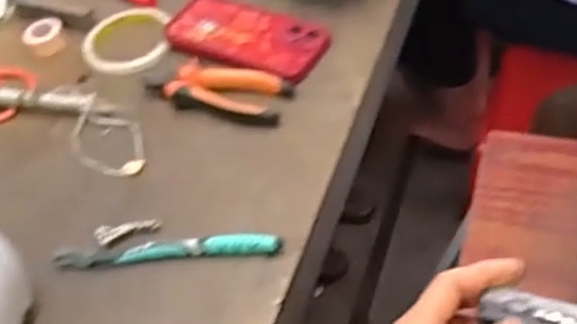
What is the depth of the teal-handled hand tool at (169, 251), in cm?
56.7
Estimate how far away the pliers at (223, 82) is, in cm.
66.6
